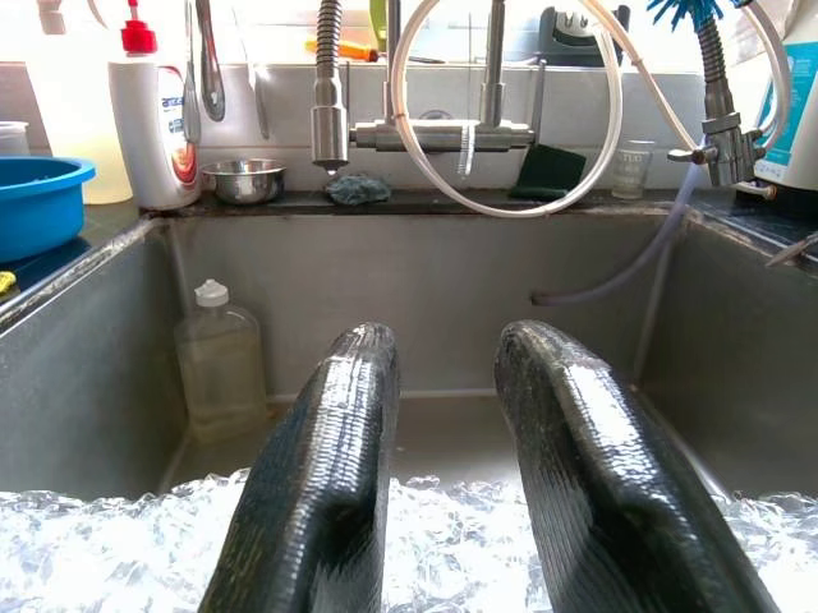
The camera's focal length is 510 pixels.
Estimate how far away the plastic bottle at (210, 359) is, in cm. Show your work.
Actual size: about 7.7 cm
Opposite edges: (180, 364), (261, 353)
Size in pixels = sqrt((261 - 180)^2 + (364 - 353)^2) = 82 px
Depth = focal length * actual size / size in pixels = 510 * 7.7 / 82 = 47.9 cm
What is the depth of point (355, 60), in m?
0.528
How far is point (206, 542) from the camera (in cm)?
13.5
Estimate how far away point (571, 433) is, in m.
0.064
